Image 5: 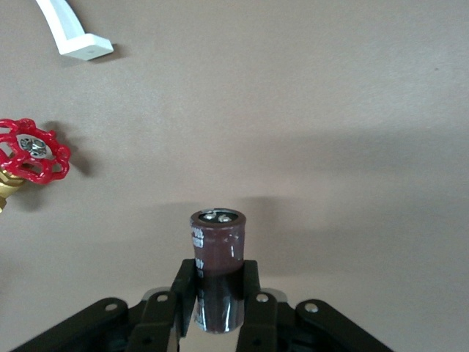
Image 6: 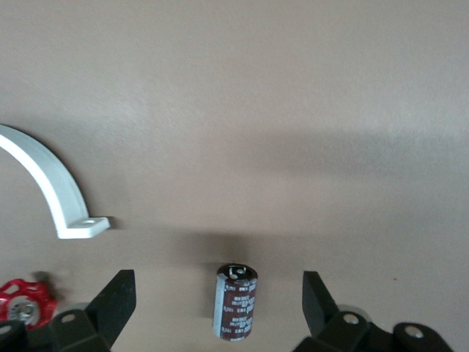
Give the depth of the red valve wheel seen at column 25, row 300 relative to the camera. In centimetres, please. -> 20.9 cm
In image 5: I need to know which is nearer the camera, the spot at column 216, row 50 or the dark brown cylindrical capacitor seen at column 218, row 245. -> the dark brown cylindrical capacitor seen at column 218, row 245
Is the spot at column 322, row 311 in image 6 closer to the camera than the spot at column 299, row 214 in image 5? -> yep
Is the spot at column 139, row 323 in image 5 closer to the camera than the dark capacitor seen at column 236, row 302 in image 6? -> yep
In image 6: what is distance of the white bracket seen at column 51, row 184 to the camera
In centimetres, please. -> 19.4 cm
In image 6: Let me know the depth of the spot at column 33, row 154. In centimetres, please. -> 19.5 cm
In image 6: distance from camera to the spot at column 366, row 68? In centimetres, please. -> 19.8 cm
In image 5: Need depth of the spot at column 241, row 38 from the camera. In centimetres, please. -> 19.8 cm
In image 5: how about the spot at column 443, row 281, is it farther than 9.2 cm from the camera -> yep
